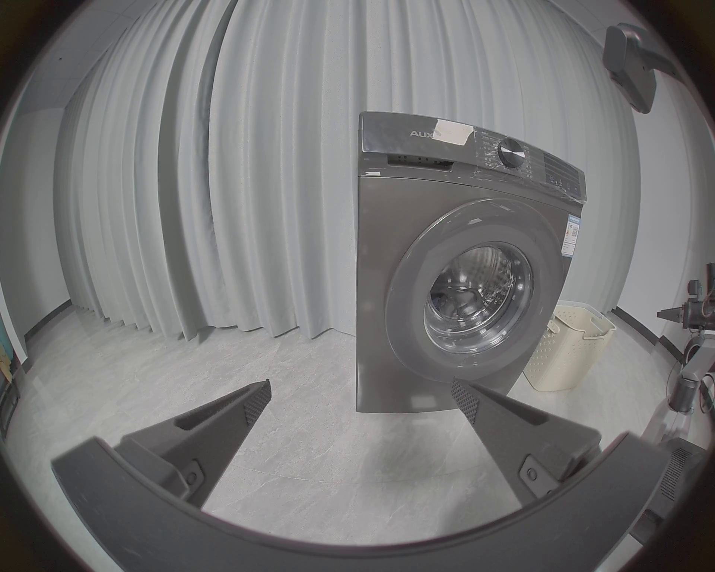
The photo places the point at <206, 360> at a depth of 785 millimeters.
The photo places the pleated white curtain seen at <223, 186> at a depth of 714 millimeters.
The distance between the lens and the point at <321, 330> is 1020 millimeters.
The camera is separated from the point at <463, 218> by 336 millimeters.
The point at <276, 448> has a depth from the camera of 475 millimeters.
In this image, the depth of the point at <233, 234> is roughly 818 millimeters.
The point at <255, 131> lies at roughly 617 millimeters from the camera.
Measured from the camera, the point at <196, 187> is 664 millimeters away.
